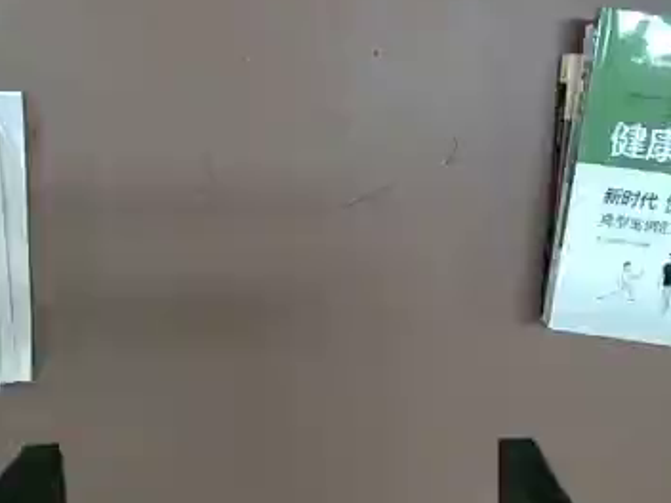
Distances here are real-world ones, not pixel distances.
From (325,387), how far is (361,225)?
137 mm

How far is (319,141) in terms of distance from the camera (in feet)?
1.89

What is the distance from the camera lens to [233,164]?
58.2 centimetres

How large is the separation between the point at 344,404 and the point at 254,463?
91 mm

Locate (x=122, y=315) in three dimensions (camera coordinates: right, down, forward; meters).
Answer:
(-0.174, 0.051, 0.608)

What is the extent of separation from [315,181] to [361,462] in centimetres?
23.5

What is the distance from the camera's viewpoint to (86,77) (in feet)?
1.88

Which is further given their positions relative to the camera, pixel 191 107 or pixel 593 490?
pixel 593 490

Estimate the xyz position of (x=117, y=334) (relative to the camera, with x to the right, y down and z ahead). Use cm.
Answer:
(-17.9, 6.7, 61.1)

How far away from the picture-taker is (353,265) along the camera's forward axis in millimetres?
595

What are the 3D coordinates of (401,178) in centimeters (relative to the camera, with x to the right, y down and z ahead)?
(5.2, -5.8, 58.0)

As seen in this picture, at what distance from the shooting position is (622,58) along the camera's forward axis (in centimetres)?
52.0

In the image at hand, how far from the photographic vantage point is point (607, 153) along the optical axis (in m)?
0.53

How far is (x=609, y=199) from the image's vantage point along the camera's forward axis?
540 mm

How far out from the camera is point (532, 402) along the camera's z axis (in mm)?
612

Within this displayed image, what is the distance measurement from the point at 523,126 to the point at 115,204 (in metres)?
0.33

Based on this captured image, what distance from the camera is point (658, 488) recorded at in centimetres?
62.2

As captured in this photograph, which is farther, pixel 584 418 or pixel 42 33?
pixel 584 418

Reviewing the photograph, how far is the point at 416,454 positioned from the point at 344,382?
0.09 meters

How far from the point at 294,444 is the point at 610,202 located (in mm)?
317

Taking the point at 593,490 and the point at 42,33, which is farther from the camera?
the point at 593,490
